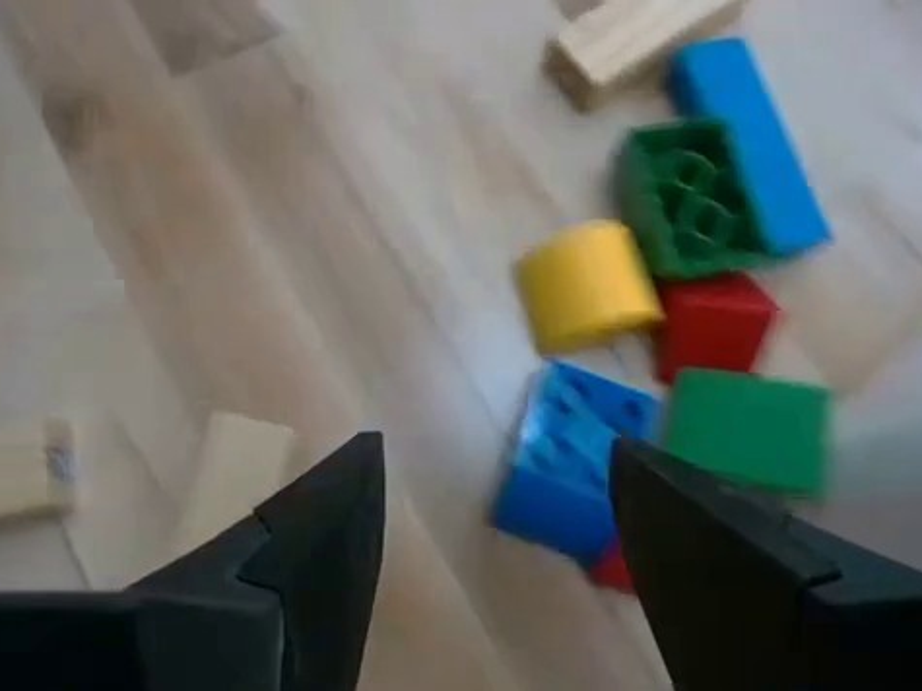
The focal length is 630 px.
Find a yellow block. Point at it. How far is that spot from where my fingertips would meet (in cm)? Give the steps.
Where the fingertips would meet: at (504, 459), depth ~ 10.9 cm
Yellow block: at (583, 280), depth ~ 17.8 cm
Forward = object depth - fingertip depth = 17.8 - 10.9 = 6.9 cm
Right of the fingertips ~ 2.9 cm
Down from the fingertips ~ -3.9 cm
Distance = sqrt(forward**2 + right**2 + down**2) = sqrt(6.9**2 + 2.9**2 + (-3.9)**2) = 8.4 cm
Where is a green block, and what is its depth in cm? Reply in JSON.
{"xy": [748, 420], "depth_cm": 17.4}
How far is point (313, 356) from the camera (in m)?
0.190
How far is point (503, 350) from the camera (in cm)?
19.4
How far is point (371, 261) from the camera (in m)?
0.198
